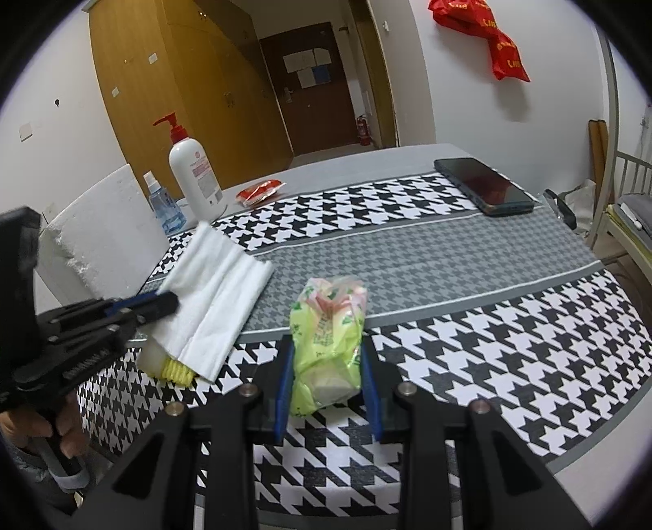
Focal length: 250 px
How far does the camera sit from the surface at <278, 155>, in centimeters?
278.3 centimetres.
Which object lies further away from the lens, the surface at <191, 100> or the surface at <382, 387>?
The surface at <191, 100>.
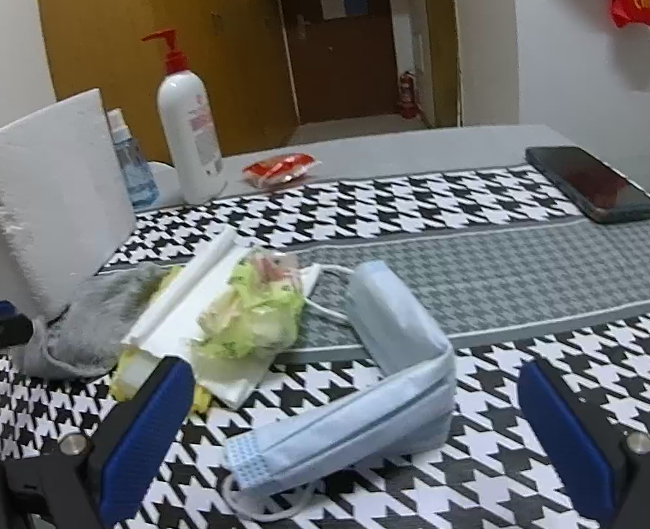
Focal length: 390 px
How far does the camera sit from the surface at <325, 396>, in centimeters?
18.6 centimetres.
Which object lies further away from the lens, the surface at <59, 59> or the surface at <85, 416>?
The surface at <59, 59>.
